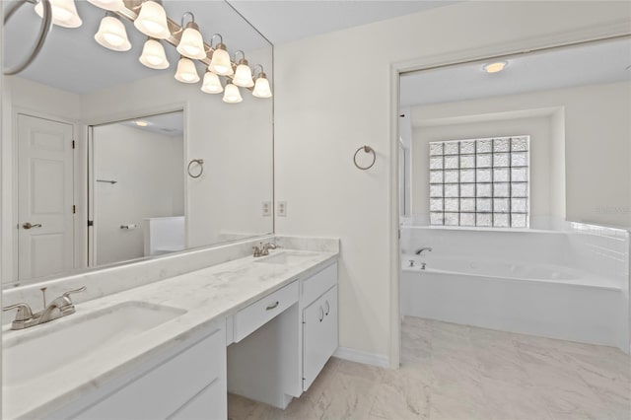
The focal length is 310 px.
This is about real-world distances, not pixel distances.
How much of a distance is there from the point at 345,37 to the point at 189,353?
6.94 ft

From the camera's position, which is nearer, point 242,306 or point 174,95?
point 242,306

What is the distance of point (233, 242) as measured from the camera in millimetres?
2039

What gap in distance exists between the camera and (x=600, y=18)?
64.0 inches

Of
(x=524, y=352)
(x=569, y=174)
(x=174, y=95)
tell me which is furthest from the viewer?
(x=569, y=174)

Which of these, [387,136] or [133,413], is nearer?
[133,413]

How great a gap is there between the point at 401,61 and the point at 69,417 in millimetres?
2223

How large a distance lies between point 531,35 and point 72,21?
2232mm

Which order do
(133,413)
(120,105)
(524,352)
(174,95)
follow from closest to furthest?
(133,413)
(120,105)
(174,95)
(524,352)

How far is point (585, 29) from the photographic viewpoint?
1.65 metres

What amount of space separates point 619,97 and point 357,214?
11.0 ft

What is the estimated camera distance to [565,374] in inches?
78.8

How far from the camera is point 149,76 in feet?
4.74

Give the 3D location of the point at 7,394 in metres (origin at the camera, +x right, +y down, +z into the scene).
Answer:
(-0.62, 0.37, 0.61)

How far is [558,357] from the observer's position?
2.21 m

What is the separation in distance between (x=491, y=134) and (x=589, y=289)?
90.5 inches

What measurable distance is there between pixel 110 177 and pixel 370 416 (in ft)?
5.65

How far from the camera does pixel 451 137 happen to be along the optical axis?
4.22 m

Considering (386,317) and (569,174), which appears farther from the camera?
(569,174)

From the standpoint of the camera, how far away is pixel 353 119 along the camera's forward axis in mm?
2125

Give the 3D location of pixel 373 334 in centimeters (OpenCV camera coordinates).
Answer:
(40, 86, 211)

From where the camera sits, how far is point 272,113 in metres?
2.36

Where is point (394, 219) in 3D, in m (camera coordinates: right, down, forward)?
(0.53, 0.06, 2.04)
